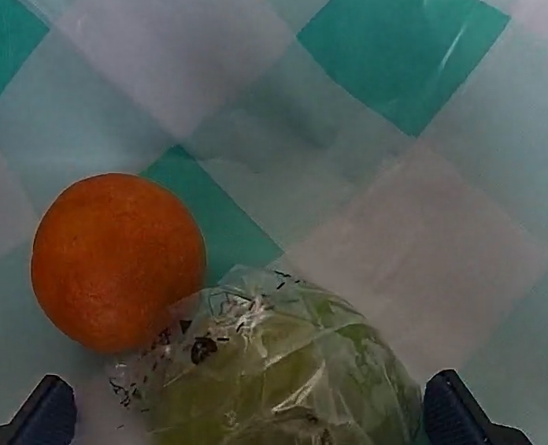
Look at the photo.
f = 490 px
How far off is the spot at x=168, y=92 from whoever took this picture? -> 15.2 centimetres
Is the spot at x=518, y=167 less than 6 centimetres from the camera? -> no
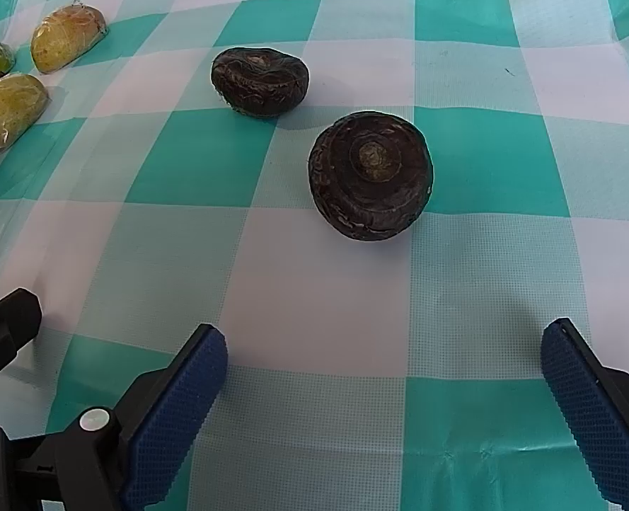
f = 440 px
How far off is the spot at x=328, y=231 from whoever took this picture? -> 14.6 centimetres
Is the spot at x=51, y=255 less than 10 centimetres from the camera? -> no
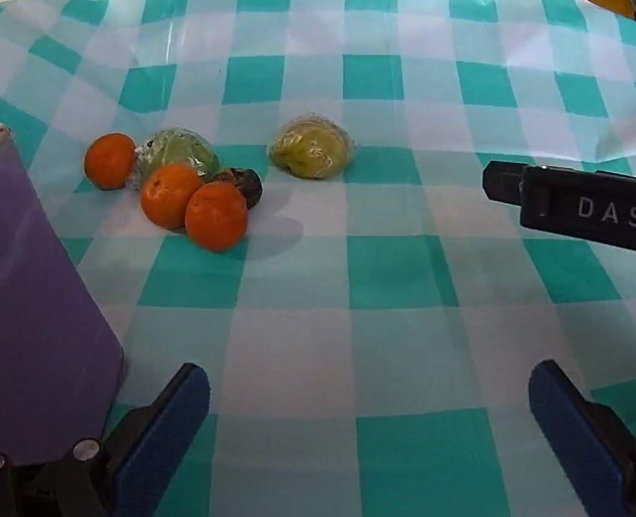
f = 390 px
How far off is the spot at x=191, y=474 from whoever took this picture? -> 13.3 centimetres
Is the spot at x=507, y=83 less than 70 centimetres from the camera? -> yes
